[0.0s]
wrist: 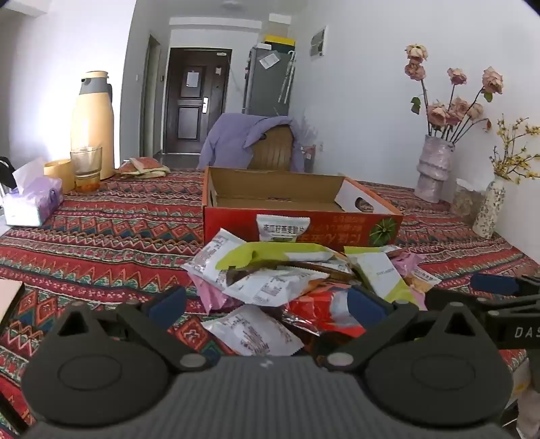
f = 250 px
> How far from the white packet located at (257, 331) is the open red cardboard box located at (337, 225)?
That's roughly 22.1 centimetres.
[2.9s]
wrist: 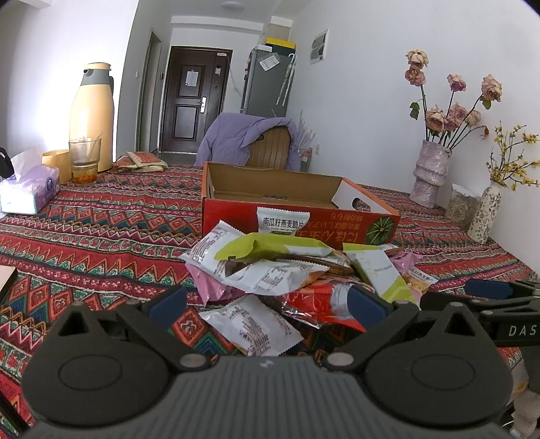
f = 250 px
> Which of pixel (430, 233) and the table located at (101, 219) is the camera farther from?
pixel (430, 233)
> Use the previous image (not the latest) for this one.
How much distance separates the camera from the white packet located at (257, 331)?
Roughly 19.5 centimetres.
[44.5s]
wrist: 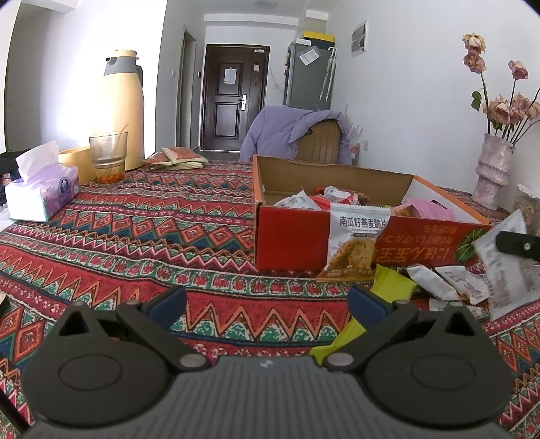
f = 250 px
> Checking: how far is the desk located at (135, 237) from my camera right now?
The depth is 28.2 centimetres.
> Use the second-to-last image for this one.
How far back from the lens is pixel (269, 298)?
It's roughly 21.8 centimetres from the lens.
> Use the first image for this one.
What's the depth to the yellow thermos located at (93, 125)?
That's 51.3 centimetres.
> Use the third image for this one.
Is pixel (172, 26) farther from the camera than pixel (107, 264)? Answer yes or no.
Yes
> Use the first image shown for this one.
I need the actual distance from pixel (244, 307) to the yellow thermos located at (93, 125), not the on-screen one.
Approximately 63.0 centimetres.
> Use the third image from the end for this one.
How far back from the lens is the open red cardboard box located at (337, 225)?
It's roughly 36.5 centimetres from the lens.
